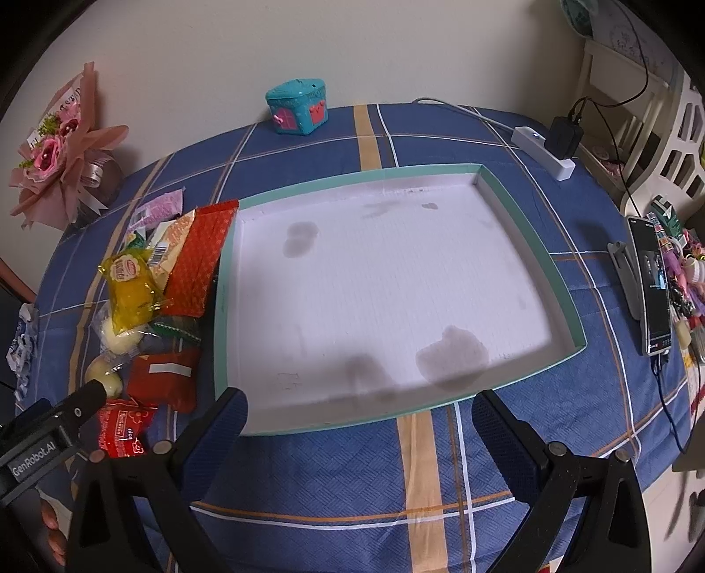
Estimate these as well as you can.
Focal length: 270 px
[request] Find the distance between the empty tray at pixel (529, 247) and the camera. No need to be exact. Tell me briefly.
[reply] 22 centimeters, roughly.
[request] Find the distance between pixel (515, 160) and the camera. No need to be exact. Tell me briefly.
[reply] 32 centimeters, roughly.
[request] Find the distance between pixel (212, 158) and the camera. No need to be exact. Tell me briefly.
[reply] 37 centimeters, roughly.
